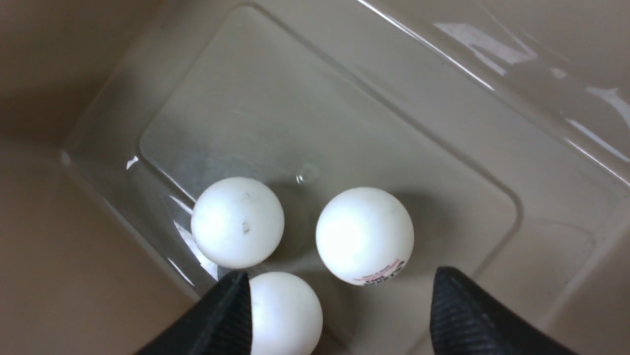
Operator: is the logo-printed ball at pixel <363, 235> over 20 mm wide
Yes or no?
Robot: Yes
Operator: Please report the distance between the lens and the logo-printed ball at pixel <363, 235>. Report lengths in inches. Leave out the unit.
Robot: 6.7
